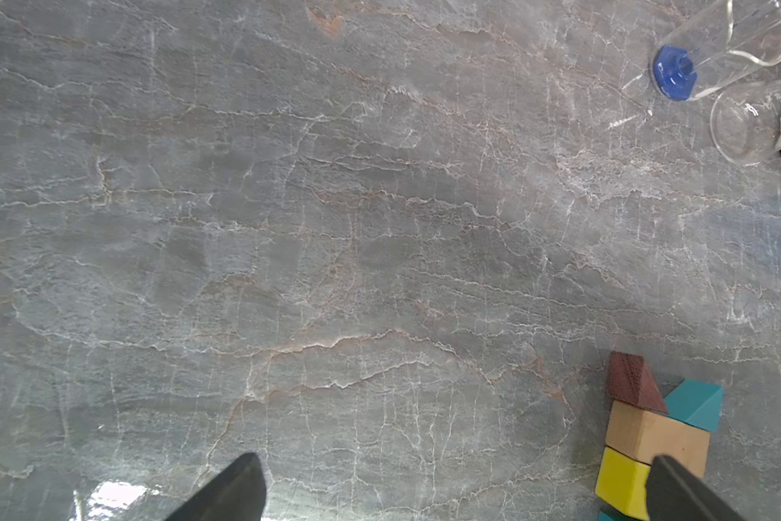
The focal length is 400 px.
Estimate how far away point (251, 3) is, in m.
0.216
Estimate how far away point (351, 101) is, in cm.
23.1
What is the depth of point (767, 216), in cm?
34.9
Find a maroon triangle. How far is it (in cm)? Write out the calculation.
Position in the image: (630, 384)
Edges: (634, 405), (644, 360)
Apparent span = √((644 − 634)² + (405 − 360)²) = 46 px
Physical span ≈ 2.8 cm
Distance = focal length × physical span ÷ apparent span = 400 × 2.8 ÷ 46 = 24.3 cm
